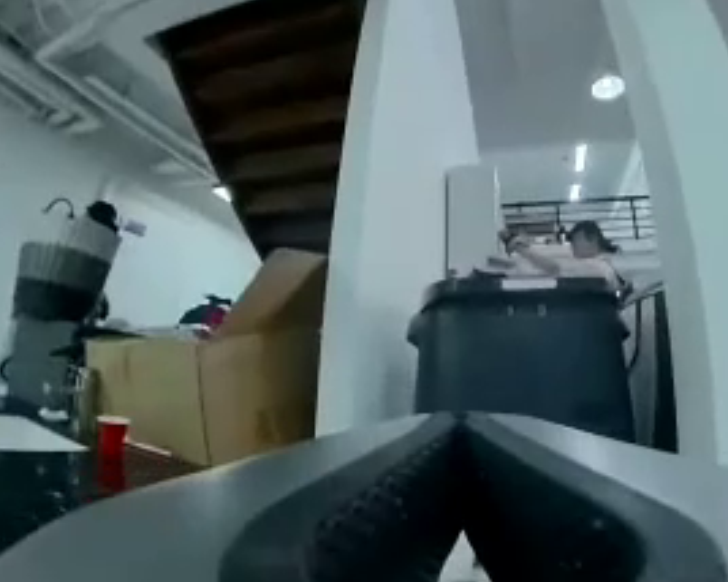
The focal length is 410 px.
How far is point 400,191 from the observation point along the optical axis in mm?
1437

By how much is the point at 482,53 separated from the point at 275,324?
3.072 metres

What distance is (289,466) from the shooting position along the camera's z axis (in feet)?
0.291

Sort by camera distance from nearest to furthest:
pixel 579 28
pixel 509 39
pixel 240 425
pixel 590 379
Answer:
pixel 590 379 → pixel 240 425 → pixel 579 28 → pixel 509 39

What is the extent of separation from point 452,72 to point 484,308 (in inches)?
88.89

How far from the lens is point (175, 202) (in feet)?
13.017

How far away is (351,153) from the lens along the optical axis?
1218 mm

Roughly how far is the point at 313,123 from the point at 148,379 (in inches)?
69.99

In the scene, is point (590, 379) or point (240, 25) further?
point (240, 25)

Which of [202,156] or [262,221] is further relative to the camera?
[202,156]

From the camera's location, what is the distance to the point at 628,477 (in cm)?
6.7

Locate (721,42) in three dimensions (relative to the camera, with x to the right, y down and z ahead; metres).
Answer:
(0.825, -0.569, 0.616)

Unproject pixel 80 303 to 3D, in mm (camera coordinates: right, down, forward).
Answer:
(-1174, 83, 1622)

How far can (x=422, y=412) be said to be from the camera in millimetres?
1027

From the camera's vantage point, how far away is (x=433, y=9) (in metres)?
2.021

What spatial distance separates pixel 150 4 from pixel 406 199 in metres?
1.714

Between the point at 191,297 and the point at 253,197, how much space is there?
1.746m

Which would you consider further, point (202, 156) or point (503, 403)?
point (202, 156)

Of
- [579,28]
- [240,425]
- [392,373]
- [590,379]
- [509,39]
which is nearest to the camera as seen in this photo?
[590,379]

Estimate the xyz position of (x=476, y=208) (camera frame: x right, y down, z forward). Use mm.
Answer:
(605, -445, 2136)

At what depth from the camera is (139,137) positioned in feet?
10.573

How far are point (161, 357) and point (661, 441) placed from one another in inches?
53.60

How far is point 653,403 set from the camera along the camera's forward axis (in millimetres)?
1054
